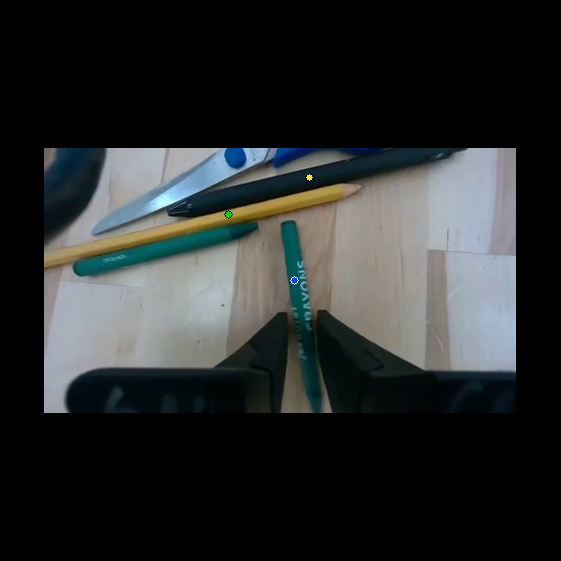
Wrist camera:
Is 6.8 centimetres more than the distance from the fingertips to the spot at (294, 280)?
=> yes
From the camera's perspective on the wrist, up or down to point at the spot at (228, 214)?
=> up
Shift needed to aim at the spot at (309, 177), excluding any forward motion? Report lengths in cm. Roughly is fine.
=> right by 0; up by 6
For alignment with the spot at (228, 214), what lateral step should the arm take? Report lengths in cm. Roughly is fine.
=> left by 3
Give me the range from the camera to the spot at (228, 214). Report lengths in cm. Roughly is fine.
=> 9
